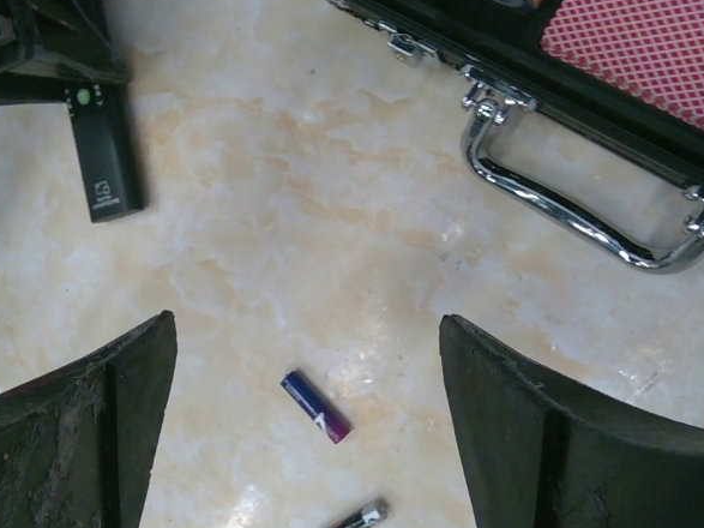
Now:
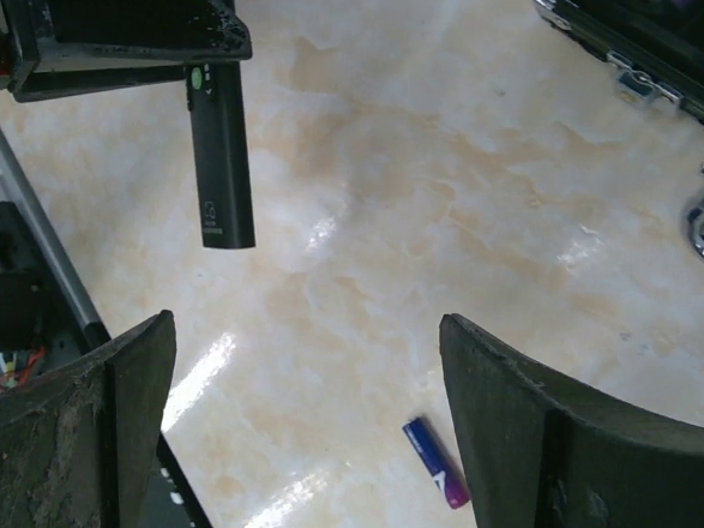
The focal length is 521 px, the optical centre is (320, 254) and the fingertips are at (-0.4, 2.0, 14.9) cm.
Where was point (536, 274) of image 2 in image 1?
[367, 221]
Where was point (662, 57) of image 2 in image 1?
[417, 20]
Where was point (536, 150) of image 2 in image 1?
[347, 115]
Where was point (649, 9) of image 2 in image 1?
out of view
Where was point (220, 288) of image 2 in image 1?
[89, 298]
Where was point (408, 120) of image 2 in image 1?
[237, 107]
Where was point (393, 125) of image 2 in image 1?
[225, 113]
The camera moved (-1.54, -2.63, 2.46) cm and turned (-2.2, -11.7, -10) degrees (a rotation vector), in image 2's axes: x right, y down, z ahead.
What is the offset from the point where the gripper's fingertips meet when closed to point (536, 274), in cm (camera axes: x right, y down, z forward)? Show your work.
In image 1: (367, 221)
Lens distortion: small
Without the rotation = (367, 221) rotated by (2.2, 11.7, 10) degrees = (485, 218)
Disparity in y = 218 - 274 = -56 px
Pixels from centre = 218 - 254 = -36 px
Depth = (focal length · move down - pixels from centre · move ahead) / disparity = (521 · (-2.63) - (-36) · 2.46) / (-56) = (-1370.23 - (-88.56)) / (-56) = -1281.67 / (-56) = 22.9 cm
Right of the camera = (x - centre x) · depth / focal length = (536 - 320) · 22.9 / 521 = 9.5 cm
Down from the camera = (y - centre y) · depth / focal length = (274 - 254) · 22.9 / 521 = 0.9 cm
From the fingertips = (right, down, depth) - fingertips = (9.5, 0.9, 22.9) - (-0.4, 2.0, 14.9) = (9.9, -1.1, 8.0) cm
Would the fingertips close on that exact spot? no
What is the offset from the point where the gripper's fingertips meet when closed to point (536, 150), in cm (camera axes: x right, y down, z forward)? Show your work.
In image 1: (347, 115)
Lens distortion: small
Without the rotation = (347, 115) rotated by (2.2, 11.7, 10) degrees = (484, 104)
Disparity in x = 484 - 536 = -52 px
Pixels from centre = 484 - 320 = 164 px
Depth = (focal length · move right - pixels from centre · move ahead) / disparity = (521 · (-1.54) - 164 · 2.46) / (-52) = (-802.34 - 403.44) / (-52) = -1205.78 / (-52) = 23.2 cm
Right of the camera = (x - centre x) · depth / focal length = (536 - 320) · 23.2 / 521 = 9.6 cm
Down from the camera = (y - centre y) · depth / focal length = (150 - 254) · 23.2 / 521 = -4.6 cm
From the fingertips = (right, down, depth) - fingertips = (9.6, -4.6, 23.2) - (-0.4, 2.0, 14.9) = (10.0, -6.6, 8.3) cm
Would the fingertips close on that exact spot? no
